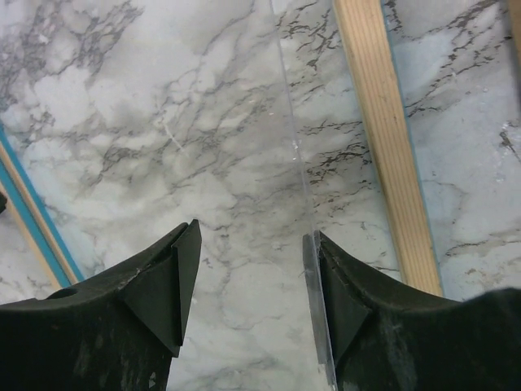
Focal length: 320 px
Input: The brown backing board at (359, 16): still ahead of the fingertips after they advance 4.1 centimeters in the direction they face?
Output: yes
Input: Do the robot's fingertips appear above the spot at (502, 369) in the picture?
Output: yes
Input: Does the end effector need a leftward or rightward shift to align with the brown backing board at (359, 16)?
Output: right
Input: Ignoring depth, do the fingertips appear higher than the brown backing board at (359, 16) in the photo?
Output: no
